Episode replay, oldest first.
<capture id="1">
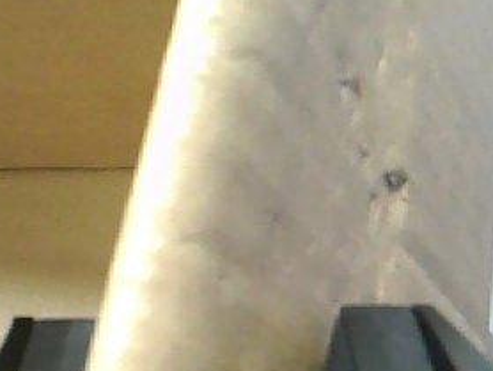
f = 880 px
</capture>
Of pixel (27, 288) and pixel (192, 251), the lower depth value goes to pixel (192, 251).
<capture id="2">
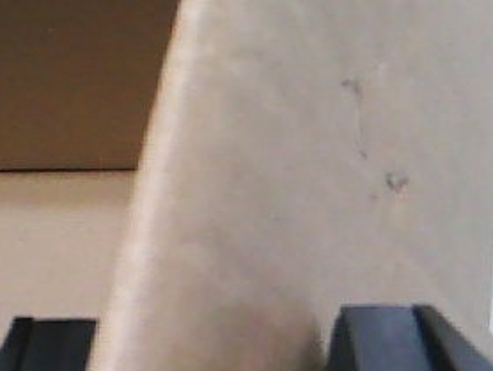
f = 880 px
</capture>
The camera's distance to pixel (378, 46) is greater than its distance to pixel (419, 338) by 3.9cm.
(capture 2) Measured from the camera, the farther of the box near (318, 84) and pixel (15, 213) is pixel (15, 213).
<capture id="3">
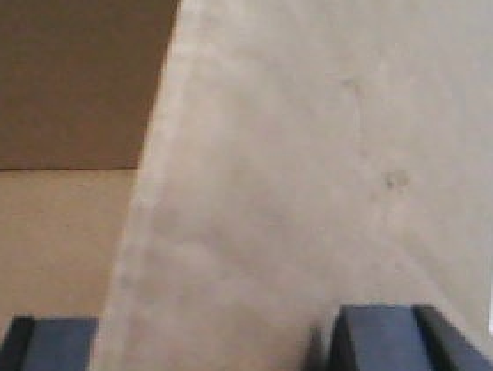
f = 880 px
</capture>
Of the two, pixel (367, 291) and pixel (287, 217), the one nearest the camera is pixel (287, 217).
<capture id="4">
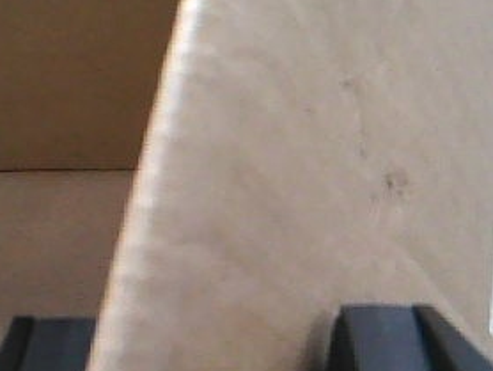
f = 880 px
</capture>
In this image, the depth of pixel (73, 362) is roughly 8.9cm.
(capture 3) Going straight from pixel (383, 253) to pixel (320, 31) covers 4.0cm.
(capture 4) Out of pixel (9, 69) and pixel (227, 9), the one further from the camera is pixel (9, 69).
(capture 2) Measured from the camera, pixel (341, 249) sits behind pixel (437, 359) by 2.7cm.
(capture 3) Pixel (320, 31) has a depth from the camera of 11.6cm.
